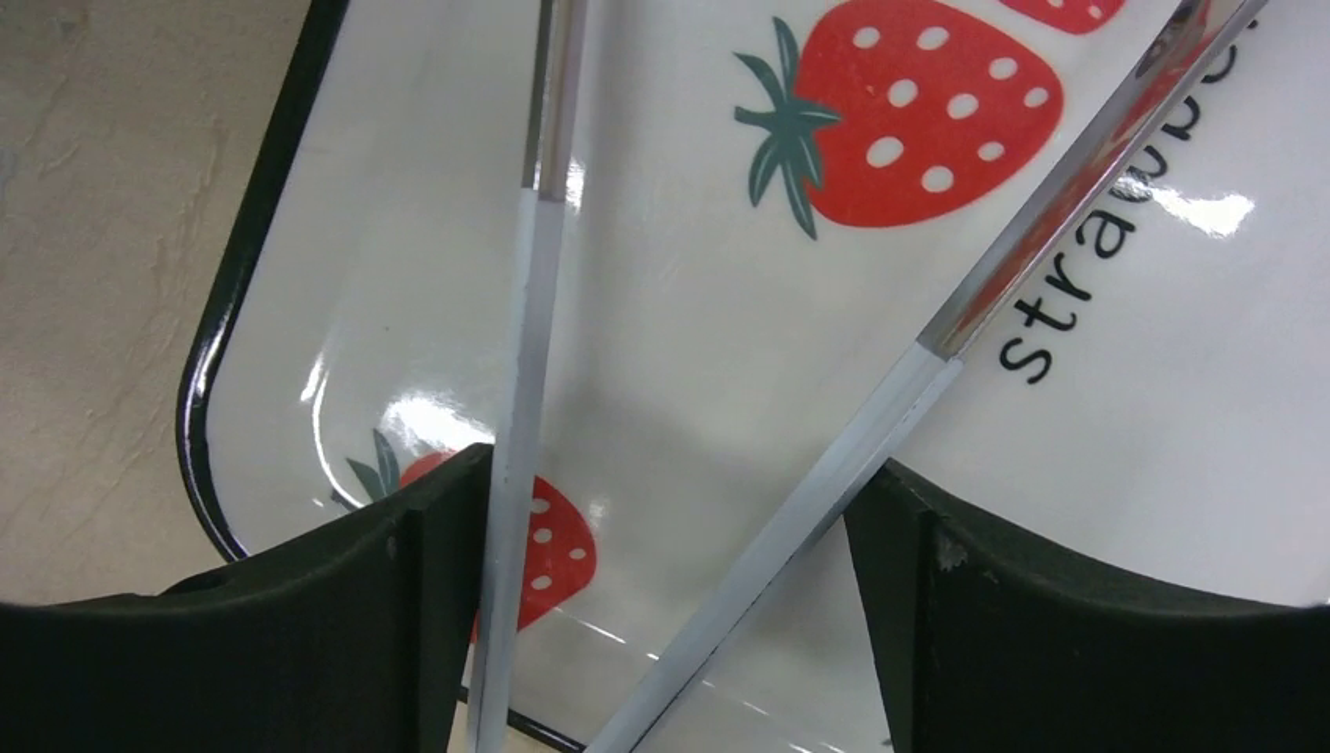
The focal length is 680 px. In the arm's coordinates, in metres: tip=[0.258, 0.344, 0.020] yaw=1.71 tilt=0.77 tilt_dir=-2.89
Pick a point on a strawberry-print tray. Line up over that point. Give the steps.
Strawberry-print tray: pixel (791, 207)
Where the gripper would land: (673, 452)
Gap right in the image ~ 0.026 m
Gap up in the image ~ 0.053 m
Image right, in the arm's axes = (cos(yaw), sin(yaw)) = (cos(1.71), sin(1.71)) = (-0.139, 0.990)
Image up, in the arm's axes = (-sin(yaw), cos(yaw)) = (-0.990, -0.139)
Move = gap right * image right + gap up * image up = 0.026 * (-0.139, 0.990) + 0.053 * (-0.990, -0.139) = (-0.056, 0.018) m
Target = tip + move = (0.258, 0.344) + (-0.056, 0.018) = (0.202, 0.362) m
Distance to move = sqrt((-0.056)**2 + 0.018**2) = 0.059 m
Lined up already (within 0.02 m)? 0.059 >= 0.02, so no
